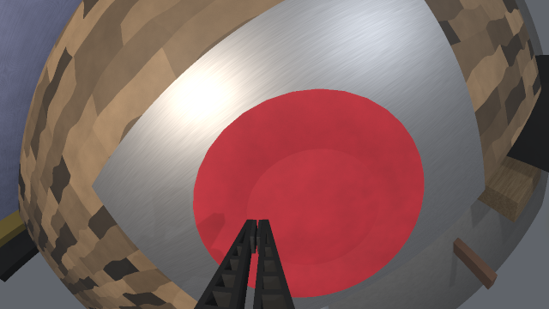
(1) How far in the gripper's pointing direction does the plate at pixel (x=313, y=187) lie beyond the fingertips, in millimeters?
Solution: 93 millimeters.
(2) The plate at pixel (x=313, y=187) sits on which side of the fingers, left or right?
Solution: Right.
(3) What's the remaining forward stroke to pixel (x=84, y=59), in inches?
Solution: 4 inches.
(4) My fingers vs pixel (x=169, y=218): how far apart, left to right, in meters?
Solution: Left by 0.13 meters.
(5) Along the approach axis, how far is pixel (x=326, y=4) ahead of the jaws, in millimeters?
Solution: 98 millimeters.
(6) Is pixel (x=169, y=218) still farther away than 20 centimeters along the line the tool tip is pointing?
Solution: No.
